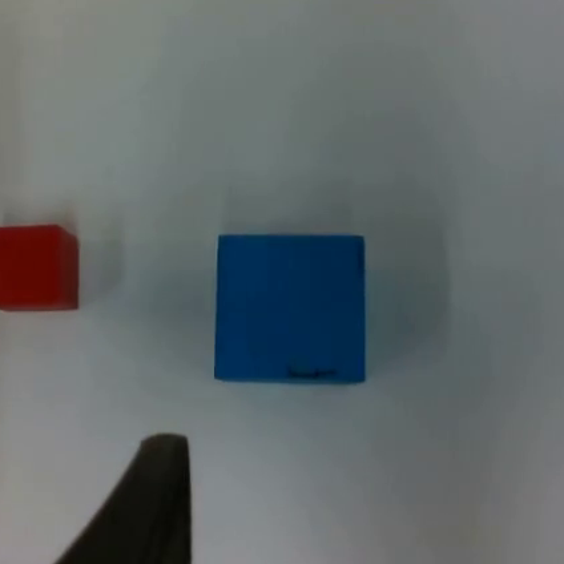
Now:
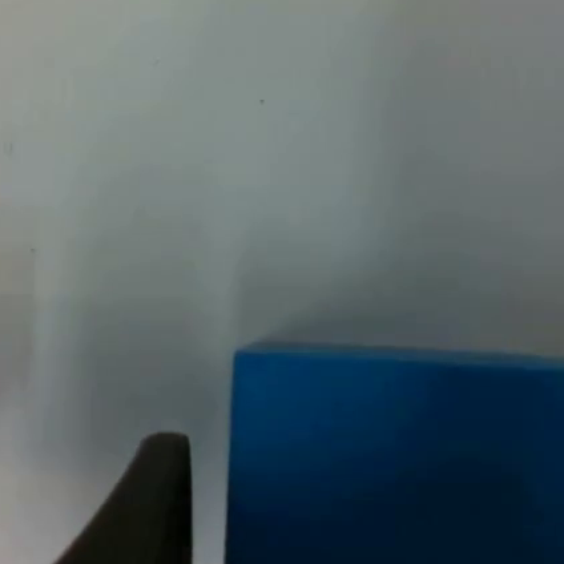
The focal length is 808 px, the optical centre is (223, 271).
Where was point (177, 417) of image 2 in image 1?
[196, 291]
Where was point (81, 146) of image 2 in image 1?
[148, 165]
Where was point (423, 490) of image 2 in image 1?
[293, 278]
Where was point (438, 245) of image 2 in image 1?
[319, 207]
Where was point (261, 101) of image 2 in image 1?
[234, 142]
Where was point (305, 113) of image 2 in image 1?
[255, 147]
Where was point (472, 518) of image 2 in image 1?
[311, 287]
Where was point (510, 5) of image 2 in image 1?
[350, 96]
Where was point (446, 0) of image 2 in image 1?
[321, 94]
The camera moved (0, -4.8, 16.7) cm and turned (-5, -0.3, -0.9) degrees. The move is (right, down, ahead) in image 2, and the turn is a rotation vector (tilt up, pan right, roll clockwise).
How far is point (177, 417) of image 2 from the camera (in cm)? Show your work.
Match in image 1: (196, 291)
Lens distortion: small
Without the rotation = (196, 291) rotated by (5, 0.3, 0.9) degrees = (200, 220)
Disparity in y = 220 − 417 = -197 px
Pixels from centre = 220 − 271 = -51 px
Depth = (focal length × move down − pixels from centre × move ahead) ÷ disparity = (808 × (-4.8) − (-51) × 16.7) ÷ (-197) = (-3878.4 − (-851.7)) ÷ (-197) = -3026.7 ÷ (-197) = 15.4 cm
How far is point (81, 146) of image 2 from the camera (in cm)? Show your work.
Match in image 1: (148, 165)
Lens distortion: small
Without the rotation = (148, 165) rotated by (5, 0.3, 0.9) degrees = (153, 91)
Disparity in x = 153 − 81 = 72 px
Pixels from centre = 153 − 223 = -70 px
Depth = (focal length × move right − pixels from centre × move ahead) ÷ disparity = (808 × 0 − (-70) × 16.7) ÷ 72 = (0 − (-1169)) ÷ 72 = 1169 ÷ 72 = 16.2 cm
